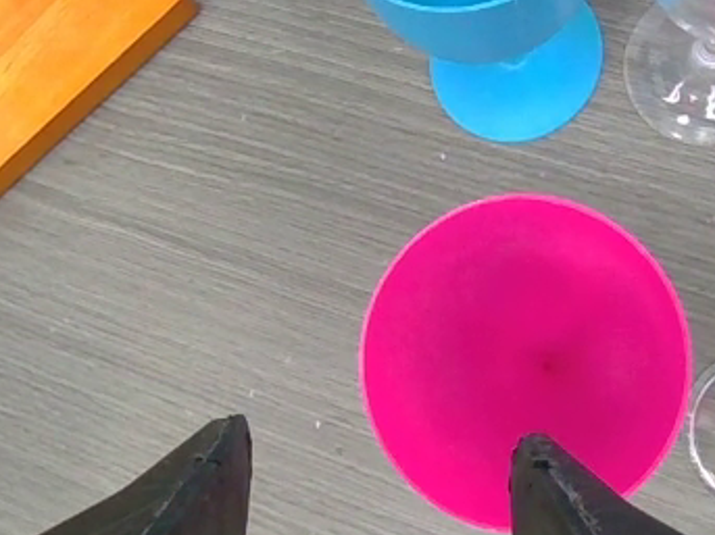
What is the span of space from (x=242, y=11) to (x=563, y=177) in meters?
0.170

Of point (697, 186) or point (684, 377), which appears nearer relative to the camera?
point (684, 377)

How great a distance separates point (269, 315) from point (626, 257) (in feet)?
0.727

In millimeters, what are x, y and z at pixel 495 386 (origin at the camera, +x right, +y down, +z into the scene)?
(38, 33, 248)

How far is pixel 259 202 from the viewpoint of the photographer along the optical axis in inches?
16.63

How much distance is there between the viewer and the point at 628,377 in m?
0.227

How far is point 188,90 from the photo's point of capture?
43.8 cm

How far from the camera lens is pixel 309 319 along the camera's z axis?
1.342 feet

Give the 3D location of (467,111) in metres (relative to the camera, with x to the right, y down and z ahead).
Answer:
(0.048, -0.067, 0.399)

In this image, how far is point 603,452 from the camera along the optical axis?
0.227 m

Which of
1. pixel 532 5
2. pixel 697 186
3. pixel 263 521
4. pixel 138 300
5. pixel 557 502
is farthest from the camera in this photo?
pixel 138 300

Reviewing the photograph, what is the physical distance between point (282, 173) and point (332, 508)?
15.4cm

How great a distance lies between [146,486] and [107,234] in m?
0.343

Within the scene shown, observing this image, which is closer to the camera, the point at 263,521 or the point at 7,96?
the point at 263,521

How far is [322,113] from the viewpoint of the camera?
420 mm

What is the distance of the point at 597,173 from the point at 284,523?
20.6cm

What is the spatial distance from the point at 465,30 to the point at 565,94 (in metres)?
0.150

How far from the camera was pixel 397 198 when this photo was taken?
0.406 metres

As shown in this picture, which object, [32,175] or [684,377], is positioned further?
[32,175]

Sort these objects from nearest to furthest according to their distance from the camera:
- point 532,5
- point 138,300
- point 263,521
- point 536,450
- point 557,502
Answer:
1. point 557,502
2. point 536,450
3. point 532,5
4. point 263,521
5. point 138,300

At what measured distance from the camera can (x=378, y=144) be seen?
411mm

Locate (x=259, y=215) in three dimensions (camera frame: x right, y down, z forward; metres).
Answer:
(-0.045, -0.023, 0.422)

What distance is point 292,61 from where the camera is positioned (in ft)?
1.400
